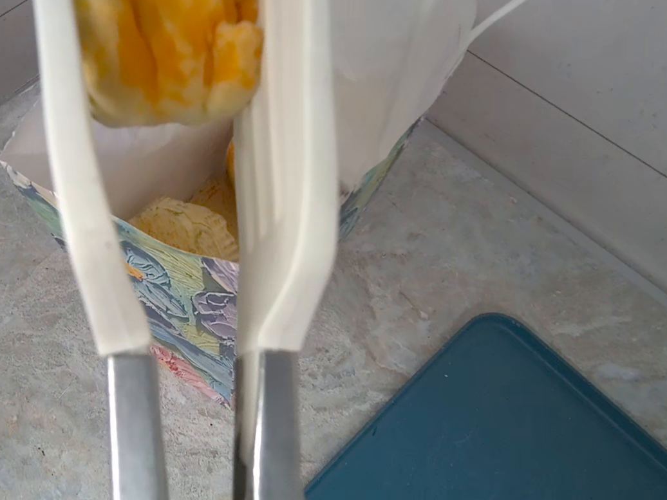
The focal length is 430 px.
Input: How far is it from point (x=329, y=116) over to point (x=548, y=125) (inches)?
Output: 19.7 in
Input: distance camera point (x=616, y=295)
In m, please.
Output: 0.517 m
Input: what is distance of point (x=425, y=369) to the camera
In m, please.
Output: 0.429 m
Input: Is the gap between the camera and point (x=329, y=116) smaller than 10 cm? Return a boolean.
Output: True
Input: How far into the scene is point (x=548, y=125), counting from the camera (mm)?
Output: 522 mm
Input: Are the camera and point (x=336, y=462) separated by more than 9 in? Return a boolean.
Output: True
